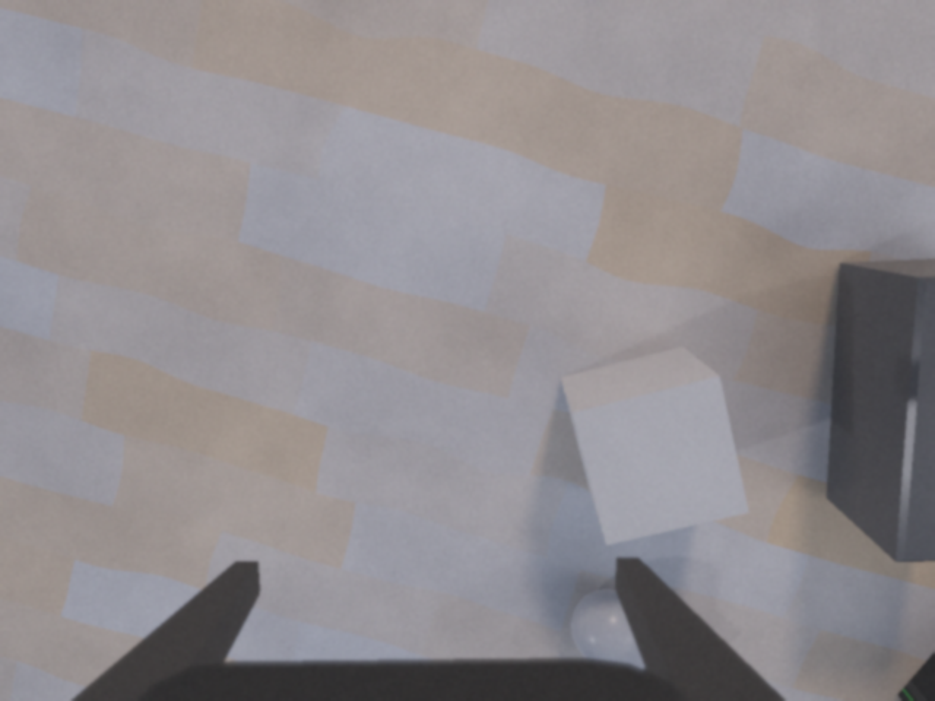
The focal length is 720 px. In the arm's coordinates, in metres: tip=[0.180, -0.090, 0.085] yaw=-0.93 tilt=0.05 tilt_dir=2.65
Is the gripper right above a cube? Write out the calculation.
Cube: pixel (655, 444)
Where the gripper would land: (460, 442)
Gap right in the image ≈ 0.054 m
Gap up in the image ≈ 0.014 m
Image right, in the arm's axes = (cos(yaw), sin(yaw)) = (cos(-0.93), sin(-0.93)) = (0.598, -0.802)
Image up, in the arm's axes = (-sin(yaw), cos(yaw)) = (0.802, 0.598)
Move = gap right * image right + gap up * image up = 0.054 * (0.598, -0.802) + 0.014 * (0.802, 0.598) = (0.044, -0.035) m
Goal = tip + move = (0.180, -0.090) + (0.044, -0.035) = (0.224, -0.125) m
Length of the move = sqrt(0.044^2 + (-0.035)^2) = 0.056 m
Lined up (within 0.02 m)? 0.056 >= 0.02, so no
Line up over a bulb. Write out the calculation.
Bulb: pixel (604, 630)
Where the gripper would land: (460, 442)
Gap right in the image ≈ 0.045 m
Gap up in the image ≈ -0.052 m
Image right, in the arm's axes = (cos(yaw), sin(yaw)) = (cos(-0.93), sin(-0.93)) = (0.598, -0.802)
Image up, in the arm's axes = (-sin(yaw), cos(yaw)) = (0.802, 0.598)
Move = gap right * image right + gap up * image up = 0.045 * (0.598, -0.802) + (-0.052) * (0.802, 0.598) = (-0.015, -0.067) m
Goal = tip + move = (0.180, -0.090) + (-0.015, -0.067) = (0.165, -0.157) m
Length of the move = sqrt((-0.015)^2 + (-0.067)^2) = 0.069 m
Lined up to begin with (within 0.02 m)? 0.069 >= 0.02, so no
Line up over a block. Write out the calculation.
Block: pixel (886, 405)
Where the gripper would land: (460, 442)
Gap right in the image ≈ 0.115 m
Gap up in the image ≈ 0.023 m
Image right, in the arm's axes = (cos(yaw), sin(yaw)) = (cos(-0.93), sin(-0.93)) = (0.598, -0.802)
Image up, in the arm's axes = (-sin(yaw), cos(yaw)) = (0.802, 0.598)
Move = gap right * image right + gap up * image up = 0.115 * (0.598, -0.802) + 0.023 * (0.802, 0.598) = (0.087, -0.078) m
Goal = tip + move = (0.180, -0.090) + (0.087, -0.078) = (0.267, -0.168) m
Length of the move = sqrt(0.087^2 + (-0.078)^2) = 0.117 m
Lined up to begin with (within 0.02 m)? 0.117 >= 0.02, so no
